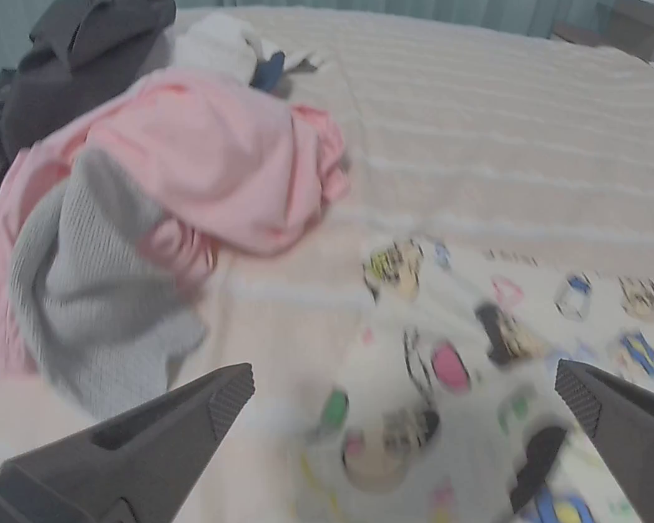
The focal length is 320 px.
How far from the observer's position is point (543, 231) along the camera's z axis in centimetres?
23.4

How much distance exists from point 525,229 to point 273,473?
248 millimetres

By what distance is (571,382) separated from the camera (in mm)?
74

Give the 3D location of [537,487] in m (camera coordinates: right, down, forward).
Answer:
(0.077, 0.096, 0.100)

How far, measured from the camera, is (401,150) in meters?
0.311

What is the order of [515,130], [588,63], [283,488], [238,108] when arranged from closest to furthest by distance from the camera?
1. [283,488]
2. [238,108]
3. [515,130]
4. [588,63]

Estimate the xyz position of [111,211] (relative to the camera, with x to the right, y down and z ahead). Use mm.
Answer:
(-104, -20, 144)

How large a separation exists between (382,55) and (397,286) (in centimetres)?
49.6

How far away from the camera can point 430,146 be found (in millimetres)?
315

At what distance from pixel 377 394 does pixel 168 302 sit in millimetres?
132

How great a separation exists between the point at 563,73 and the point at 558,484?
30.54 inches

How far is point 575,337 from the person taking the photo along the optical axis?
0.568ft

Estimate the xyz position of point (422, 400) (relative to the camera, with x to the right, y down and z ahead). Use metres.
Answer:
(0.048, 0.077, 0.165)

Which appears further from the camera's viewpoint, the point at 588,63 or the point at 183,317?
the point at 588,63

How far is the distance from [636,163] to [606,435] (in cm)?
45.5

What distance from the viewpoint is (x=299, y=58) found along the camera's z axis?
17.15 inches

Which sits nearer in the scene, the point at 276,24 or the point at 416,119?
the point at 416,119

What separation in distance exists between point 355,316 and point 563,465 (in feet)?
0.468

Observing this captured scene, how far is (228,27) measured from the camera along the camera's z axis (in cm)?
27.8

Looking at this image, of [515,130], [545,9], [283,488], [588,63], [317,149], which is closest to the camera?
[283,488]

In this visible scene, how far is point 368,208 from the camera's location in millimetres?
260

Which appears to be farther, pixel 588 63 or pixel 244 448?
pixel 588 63

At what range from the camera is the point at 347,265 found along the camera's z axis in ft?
0.739
